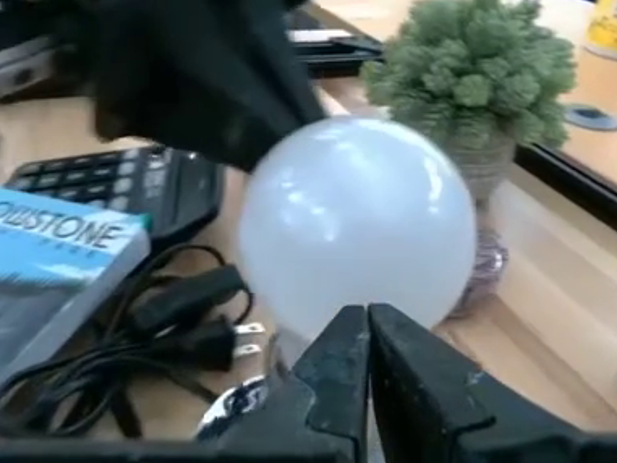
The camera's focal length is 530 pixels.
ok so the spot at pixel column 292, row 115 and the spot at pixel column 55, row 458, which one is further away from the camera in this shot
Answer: the spot at pixel column 292, row 115
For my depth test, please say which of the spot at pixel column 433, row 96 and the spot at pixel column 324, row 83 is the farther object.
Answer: the spot at pixel column 324, row 83
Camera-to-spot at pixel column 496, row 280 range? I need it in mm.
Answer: 276 mm
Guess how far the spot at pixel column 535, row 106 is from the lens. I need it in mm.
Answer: 334 mm
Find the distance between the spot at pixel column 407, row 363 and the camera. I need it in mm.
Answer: 78 mm
